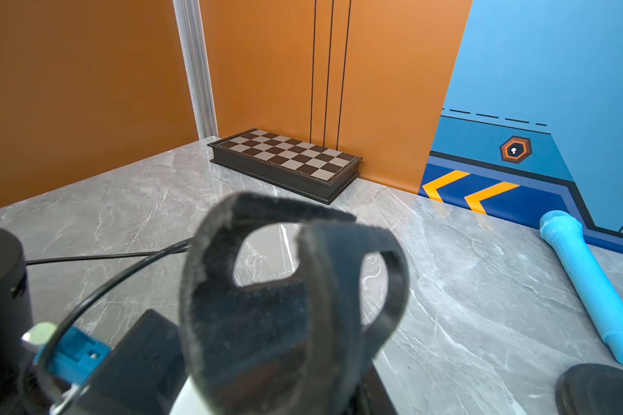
In the end effector frame, the vertical misalignment between the approach axis and the black stand pole near column 613, row 409 is 141 millimeters down.
The left-right offset of the black stand pole near column 613, row 409 with respect to the end effector is 241 millimeters right.
Ignoring sideways offset, the black stand pole near column 613, row 409 is ahead of the fingertips along the tool axis by 60 millimeters.
